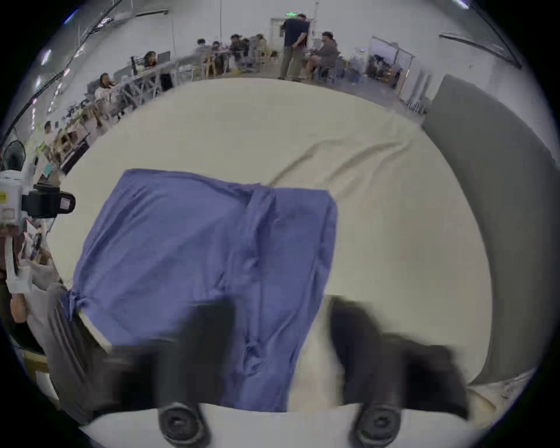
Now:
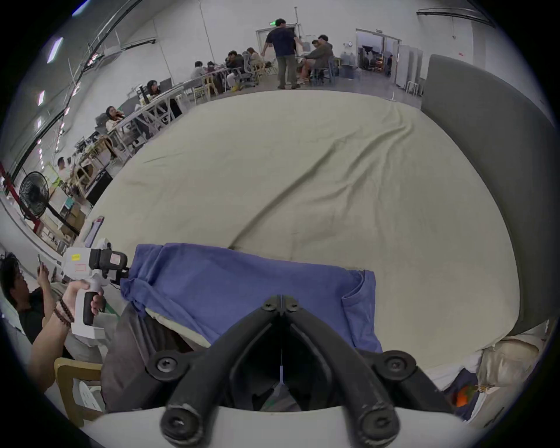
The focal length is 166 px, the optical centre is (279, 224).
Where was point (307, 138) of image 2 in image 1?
[282, 136]
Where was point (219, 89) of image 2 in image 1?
[218, 71]
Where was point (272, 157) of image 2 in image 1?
[234, 154]
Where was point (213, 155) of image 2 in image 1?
[174, 143]
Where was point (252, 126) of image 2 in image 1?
[227, 113]
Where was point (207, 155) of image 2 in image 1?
[168, 141]
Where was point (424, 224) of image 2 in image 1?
[402, 270]
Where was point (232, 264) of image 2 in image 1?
[156, 289]
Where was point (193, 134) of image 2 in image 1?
[166, 115]
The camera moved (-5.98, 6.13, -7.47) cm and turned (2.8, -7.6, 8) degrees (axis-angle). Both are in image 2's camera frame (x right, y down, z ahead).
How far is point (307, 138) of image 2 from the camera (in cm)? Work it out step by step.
In image 1: (282, 136)
Lens distortion: too large to triangulate
Depth by eye ≈ 50.5 cm
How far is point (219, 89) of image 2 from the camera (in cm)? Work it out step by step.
In image 1: (218, 71)
Lens distortion: too large to triangulate
Depth by eye ≈ 369.3 cm
